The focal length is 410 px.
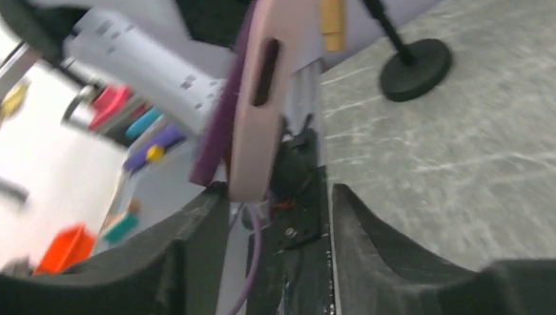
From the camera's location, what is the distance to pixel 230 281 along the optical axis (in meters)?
0.56

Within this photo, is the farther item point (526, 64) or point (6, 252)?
point (6, 252)

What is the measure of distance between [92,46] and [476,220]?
0.42 metres

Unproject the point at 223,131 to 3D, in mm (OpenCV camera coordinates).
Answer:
(-15, -7, 116)

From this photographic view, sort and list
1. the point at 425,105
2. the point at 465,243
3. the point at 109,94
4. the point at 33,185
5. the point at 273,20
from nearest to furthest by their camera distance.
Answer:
the point at 273,20, the point at 465,243, the point at 425,105, the point at 109,94, the point at 33,185

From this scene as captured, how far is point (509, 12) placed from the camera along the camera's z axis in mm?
524

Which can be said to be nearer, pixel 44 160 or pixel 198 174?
pixel 198 174

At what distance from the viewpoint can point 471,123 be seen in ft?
1.50

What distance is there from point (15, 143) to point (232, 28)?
2800 mm

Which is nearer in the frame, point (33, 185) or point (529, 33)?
point (529, 33)

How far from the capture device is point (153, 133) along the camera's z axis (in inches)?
39.28

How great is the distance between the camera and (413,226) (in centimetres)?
42.8

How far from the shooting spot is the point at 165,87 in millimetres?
464

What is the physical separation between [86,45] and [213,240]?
38.8 cm

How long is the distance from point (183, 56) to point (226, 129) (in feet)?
2.29

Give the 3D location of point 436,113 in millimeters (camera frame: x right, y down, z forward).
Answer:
(196, -55, 501)

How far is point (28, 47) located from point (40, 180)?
2487mm

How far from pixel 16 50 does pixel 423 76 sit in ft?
2.58

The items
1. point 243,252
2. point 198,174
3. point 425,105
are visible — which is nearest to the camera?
point 198,174

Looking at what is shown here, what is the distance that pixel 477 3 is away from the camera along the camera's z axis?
1.903 feet

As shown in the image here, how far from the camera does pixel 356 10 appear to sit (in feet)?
2.27

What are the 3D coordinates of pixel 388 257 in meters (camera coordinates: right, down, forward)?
(0.022, 0.019, 0.080)

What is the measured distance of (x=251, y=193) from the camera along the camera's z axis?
13.0cm
